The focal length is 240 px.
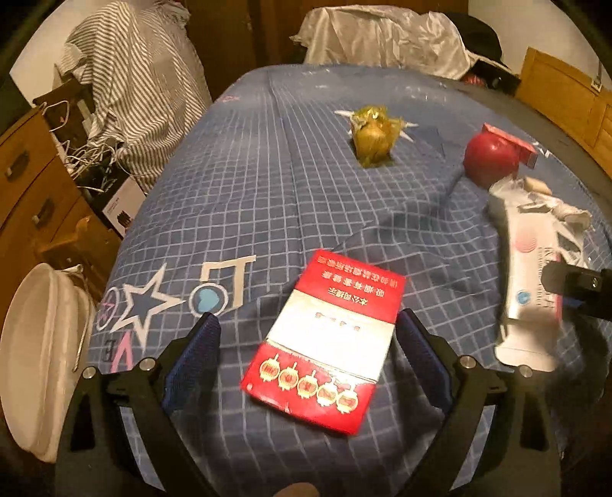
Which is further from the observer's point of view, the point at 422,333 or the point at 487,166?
the point at 487,166

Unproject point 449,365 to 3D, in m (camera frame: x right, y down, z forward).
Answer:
(0.048, 0.038, 0.063)

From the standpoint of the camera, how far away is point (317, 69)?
70.3 cm

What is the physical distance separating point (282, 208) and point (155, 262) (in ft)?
0.372

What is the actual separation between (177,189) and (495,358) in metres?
0.315

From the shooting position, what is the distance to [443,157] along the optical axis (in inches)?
10.06

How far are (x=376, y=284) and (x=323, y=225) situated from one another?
0.082m

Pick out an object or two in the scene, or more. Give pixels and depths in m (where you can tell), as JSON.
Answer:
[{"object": "red cigarette pack", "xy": [325, 340], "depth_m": 0.089}, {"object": "blue checked bedcover", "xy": [244, 183], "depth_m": 0.218}, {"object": "white medicine box", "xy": [529, 283]}]

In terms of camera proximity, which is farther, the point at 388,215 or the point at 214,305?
the point at 388,215

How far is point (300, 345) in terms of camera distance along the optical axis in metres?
0.088

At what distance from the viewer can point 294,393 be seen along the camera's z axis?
77mm

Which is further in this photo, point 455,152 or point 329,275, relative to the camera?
point 455,152

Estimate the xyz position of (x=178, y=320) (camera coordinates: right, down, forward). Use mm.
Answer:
(-79, 40, 122)

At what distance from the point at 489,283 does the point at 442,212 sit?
0.078 metres

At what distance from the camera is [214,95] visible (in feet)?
5.844

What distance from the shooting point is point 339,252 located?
145 mm

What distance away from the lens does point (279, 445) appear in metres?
0.078

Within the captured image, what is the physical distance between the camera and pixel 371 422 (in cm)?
8.5
